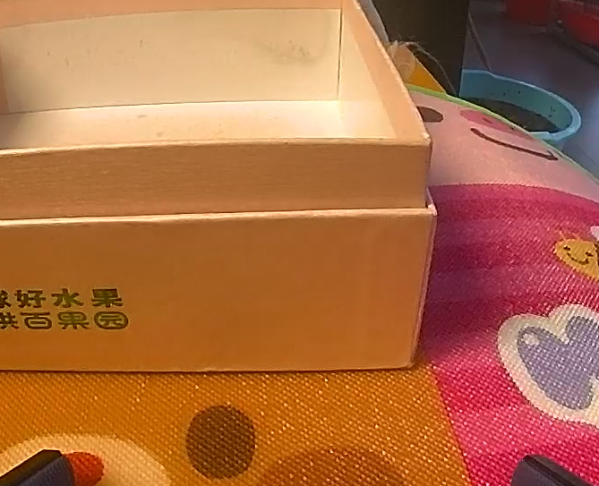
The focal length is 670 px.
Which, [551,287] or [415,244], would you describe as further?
[551,287]

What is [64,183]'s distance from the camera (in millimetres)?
140

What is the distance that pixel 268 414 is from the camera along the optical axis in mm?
166

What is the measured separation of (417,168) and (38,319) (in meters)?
0.103

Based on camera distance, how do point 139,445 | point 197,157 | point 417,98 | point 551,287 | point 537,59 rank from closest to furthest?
point 197,157 → point 139,445 → point 551,287 → point 417,98 → point 537,59

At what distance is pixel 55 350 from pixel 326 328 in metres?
0.073

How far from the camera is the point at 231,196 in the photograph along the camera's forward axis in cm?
13.7

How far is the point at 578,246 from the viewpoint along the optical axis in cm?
23.5

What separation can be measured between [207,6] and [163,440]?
225 millimetres

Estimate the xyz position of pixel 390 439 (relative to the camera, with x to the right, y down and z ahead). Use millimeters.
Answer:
(23, 48, 160)

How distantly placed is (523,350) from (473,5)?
2911 mm

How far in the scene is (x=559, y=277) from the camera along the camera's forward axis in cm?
21.9

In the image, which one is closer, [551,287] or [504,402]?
[504,402]

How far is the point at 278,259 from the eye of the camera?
14.9 cm

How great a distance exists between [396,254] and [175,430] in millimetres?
70

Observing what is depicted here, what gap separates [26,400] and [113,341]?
30 millimetres

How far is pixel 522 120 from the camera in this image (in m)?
1.451

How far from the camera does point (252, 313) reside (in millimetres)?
165

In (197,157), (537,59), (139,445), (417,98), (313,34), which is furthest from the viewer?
(537,59)

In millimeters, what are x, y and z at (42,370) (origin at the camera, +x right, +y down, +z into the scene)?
(-72, 35, 176)

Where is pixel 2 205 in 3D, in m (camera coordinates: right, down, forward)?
(-0.070, -0.010, 0.147)

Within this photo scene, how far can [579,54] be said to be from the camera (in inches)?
92.94

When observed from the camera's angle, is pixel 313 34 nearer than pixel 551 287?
No
